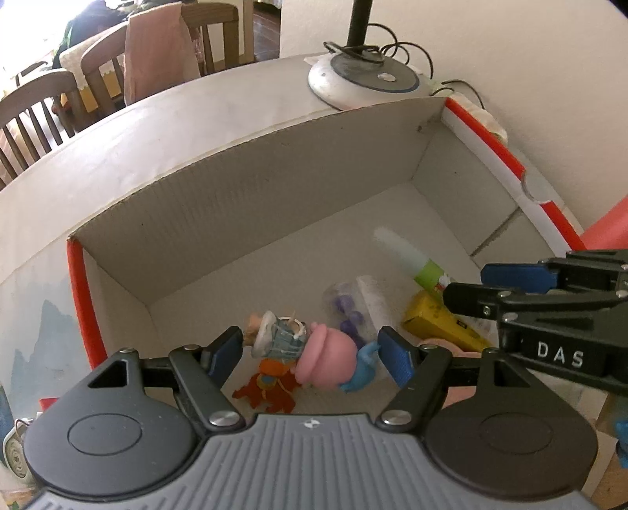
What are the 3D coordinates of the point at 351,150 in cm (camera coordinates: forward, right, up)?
(19.0, 2.8, 7.5)

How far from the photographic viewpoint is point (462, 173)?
210 mm

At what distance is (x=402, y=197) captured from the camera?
26.4 centimetres

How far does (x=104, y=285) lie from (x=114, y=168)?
0.206 metres

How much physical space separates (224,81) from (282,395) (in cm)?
39.3

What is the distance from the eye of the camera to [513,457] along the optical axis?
1.52 inches

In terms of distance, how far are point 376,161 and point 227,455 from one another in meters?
0.216

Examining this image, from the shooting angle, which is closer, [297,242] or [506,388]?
[506,388]

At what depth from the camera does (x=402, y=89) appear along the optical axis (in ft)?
1.022

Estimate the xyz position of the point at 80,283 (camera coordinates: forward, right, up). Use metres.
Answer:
(0.103, -0.104, -0.010)

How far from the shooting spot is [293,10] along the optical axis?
0.632 metres

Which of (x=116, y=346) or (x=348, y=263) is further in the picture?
(x=348, y=263)

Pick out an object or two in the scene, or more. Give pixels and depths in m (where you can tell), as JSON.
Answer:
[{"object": "orange toy", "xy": [271, 388], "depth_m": 0.173}, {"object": "yellow pack", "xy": [436, 326], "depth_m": 0.180}, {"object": "pink pig figurine", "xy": [326, 357], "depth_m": 0.129}, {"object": "open cardboard box", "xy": [243, 204], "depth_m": 0.177}, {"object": "clear container", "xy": [353, 302]}]

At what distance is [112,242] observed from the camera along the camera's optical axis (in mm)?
131

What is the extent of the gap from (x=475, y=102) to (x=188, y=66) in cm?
72.2

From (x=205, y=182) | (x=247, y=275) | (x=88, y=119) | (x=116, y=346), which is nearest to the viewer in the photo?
(x=116, y=346)

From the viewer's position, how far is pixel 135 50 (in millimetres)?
504

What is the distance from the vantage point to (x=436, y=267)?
17.9cm
